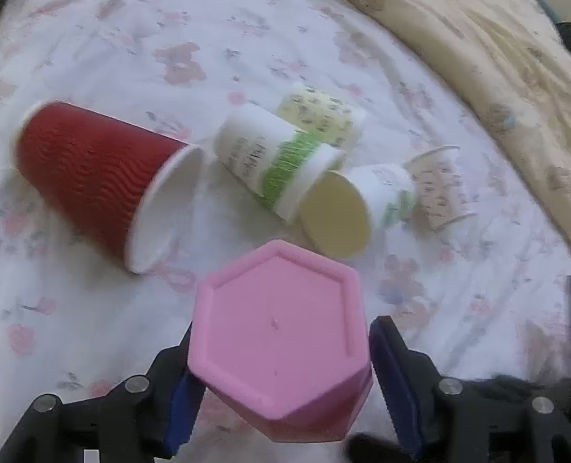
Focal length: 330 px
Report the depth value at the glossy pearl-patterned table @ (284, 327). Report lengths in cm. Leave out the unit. No glossy pearl-patterned table in this image
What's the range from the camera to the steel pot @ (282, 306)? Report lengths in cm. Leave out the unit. Steel pot not found
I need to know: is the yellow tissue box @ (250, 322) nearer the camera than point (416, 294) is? No yellow tissue box in this image
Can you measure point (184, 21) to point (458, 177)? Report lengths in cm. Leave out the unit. 34.5
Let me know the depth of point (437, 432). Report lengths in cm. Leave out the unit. 6.2
